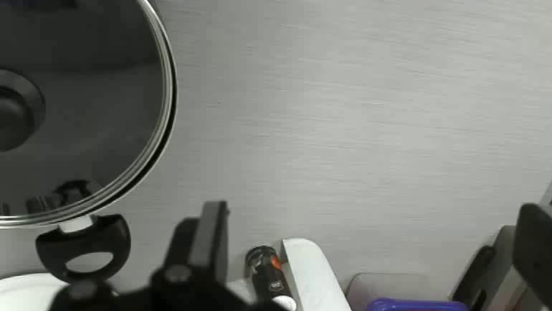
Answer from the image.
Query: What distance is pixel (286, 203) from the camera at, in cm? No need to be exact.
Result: 64
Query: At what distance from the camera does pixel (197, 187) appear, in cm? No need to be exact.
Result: 60
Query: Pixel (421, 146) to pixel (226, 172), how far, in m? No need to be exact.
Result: 0.24
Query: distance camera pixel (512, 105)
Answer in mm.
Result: 639
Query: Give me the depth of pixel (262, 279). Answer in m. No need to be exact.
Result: 0.60
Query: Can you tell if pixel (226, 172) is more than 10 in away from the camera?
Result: yes
